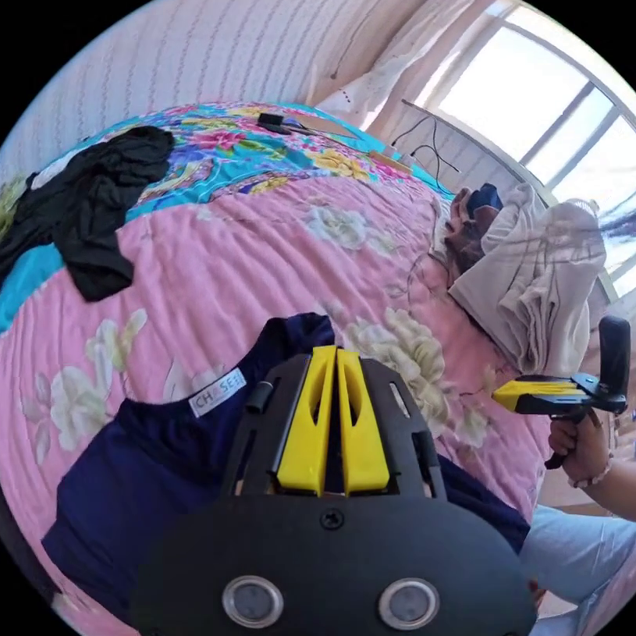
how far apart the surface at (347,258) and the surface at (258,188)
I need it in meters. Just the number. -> 0.259
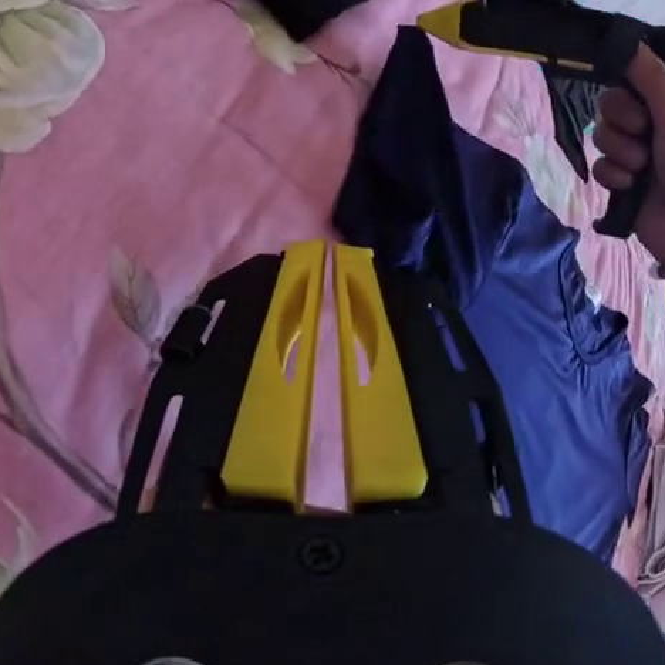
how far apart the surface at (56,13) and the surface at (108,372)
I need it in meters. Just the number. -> 0.180
